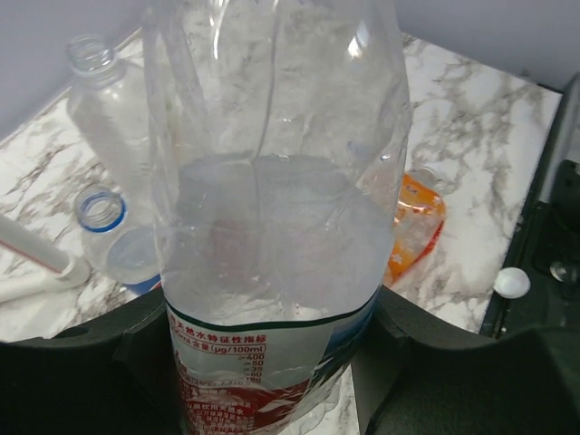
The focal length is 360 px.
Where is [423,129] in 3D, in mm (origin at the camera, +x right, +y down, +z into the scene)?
(209, -148, 565)

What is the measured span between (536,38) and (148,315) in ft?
2.541

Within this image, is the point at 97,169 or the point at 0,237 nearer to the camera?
the point at 0,237

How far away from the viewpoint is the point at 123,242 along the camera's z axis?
0.823ft

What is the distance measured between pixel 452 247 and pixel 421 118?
0.744 ft

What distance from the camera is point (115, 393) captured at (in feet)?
0.215

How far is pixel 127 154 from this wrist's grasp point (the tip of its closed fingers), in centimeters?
29.2

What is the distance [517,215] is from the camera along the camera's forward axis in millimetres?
500

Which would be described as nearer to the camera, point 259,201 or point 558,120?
point 259,201

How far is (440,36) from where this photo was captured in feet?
2.234

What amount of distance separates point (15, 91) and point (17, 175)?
0.133m

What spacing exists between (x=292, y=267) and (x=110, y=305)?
442 millimetres

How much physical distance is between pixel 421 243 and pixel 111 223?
0.332m

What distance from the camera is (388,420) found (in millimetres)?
78

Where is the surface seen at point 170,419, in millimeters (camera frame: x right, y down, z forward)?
(-33, 53, 95)

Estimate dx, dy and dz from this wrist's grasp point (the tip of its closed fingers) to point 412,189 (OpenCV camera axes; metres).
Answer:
(0.162, -0.060, 0.311)

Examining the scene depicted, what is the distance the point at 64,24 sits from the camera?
547 mm

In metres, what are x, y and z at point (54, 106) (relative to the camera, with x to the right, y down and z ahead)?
(-0.385, -0.187, 0.568)

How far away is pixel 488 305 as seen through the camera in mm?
442

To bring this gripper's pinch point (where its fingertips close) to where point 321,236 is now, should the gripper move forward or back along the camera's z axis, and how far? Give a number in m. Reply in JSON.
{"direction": "back", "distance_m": 0.086}

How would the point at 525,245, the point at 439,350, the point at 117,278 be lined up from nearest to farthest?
the point at 439,350 → the point at 117,278 → the point at 525,245

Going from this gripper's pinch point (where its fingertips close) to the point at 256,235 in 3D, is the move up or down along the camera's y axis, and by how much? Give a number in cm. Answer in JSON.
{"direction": "up", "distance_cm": 1.7}

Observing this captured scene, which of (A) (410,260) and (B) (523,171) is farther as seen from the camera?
(B) (523,171)

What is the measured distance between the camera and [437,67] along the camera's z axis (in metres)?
0.630

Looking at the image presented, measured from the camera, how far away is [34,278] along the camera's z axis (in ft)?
1.355

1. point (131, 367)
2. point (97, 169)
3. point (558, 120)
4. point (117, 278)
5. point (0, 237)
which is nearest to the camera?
point (131, 367)

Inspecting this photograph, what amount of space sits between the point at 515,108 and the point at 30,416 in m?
0.714
